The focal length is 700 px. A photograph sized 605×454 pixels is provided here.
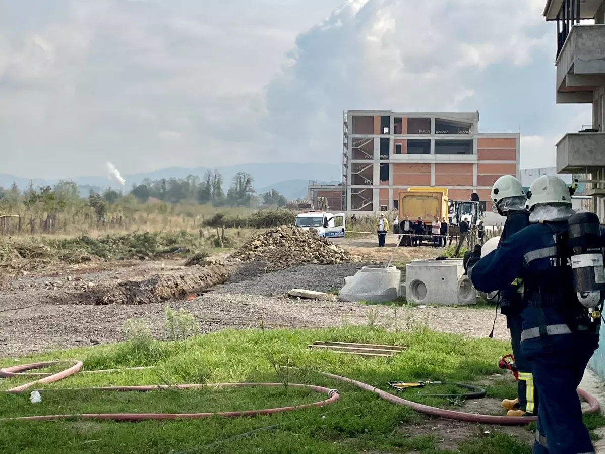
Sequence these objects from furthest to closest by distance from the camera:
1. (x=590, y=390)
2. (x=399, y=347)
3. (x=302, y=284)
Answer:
(x=302, y=284) → (x=399, y=347) → (x=590, y=390)

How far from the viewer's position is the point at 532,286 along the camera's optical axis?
174 inches

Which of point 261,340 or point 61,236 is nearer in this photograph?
point 261,340

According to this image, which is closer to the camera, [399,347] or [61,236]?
[399,347]

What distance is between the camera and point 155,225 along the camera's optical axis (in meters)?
30.8

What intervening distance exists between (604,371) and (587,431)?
328 cm

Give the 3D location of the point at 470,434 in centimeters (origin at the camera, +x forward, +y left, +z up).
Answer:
(569, -137, -169)

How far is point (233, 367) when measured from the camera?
332 inches

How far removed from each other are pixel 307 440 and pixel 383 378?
252cm

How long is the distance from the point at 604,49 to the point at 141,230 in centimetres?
2504

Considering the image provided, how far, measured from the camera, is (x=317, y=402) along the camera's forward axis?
256 inches

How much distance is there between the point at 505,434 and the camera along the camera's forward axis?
18.1 ft

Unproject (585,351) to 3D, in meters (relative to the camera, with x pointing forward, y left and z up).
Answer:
(4.30, -1.74, -0.77)

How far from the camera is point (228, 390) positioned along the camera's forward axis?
24.0 feet

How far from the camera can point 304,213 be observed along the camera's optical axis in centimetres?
4034

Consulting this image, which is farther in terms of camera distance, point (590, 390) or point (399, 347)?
point (399, 347)

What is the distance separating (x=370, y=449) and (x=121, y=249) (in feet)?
94.6

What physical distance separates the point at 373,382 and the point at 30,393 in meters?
3.58

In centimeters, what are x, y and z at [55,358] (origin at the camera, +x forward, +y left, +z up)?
(965, 342, -182)

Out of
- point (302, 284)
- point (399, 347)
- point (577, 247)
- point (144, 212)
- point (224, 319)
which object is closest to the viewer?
point (577, 247)

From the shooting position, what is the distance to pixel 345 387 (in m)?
7.30

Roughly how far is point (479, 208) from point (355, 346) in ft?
110

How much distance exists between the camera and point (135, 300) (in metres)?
17.7
